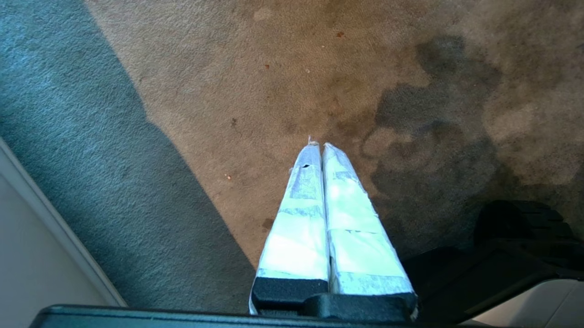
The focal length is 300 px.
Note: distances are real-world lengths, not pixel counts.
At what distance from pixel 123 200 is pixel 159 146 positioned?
128 millimetres

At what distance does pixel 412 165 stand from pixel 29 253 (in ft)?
1.821

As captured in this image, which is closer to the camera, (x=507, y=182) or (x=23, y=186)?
(x=23, y=186)

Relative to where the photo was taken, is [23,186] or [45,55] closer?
[23,186]

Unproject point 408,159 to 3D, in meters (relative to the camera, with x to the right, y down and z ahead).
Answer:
(0.200, -0.016, 0.506)

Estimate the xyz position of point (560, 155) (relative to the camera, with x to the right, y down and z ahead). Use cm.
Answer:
(45.2, -2.3, 49.2)

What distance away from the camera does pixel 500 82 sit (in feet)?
1.537

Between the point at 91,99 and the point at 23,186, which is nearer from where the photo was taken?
the point at 23,186

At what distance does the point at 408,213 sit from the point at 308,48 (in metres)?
0.333

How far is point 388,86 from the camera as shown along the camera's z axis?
479 millimetres

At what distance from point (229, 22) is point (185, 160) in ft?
0.794

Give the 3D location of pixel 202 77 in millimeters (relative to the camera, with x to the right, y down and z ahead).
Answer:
(-147, -151, 488)

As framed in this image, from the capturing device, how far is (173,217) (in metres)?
0.550

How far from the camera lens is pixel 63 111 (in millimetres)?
514

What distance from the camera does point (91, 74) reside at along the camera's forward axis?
49.6 cm

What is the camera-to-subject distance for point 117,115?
0.510m

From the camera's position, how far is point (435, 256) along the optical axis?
49.3 centimetres

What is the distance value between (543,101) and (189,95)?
57.9 centimetres

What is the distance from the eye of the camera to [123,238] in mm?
567

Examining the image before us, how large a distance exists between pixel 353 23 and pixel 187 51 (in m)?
0.269

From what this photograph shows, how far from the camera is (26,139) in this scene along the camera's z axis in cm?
53.0
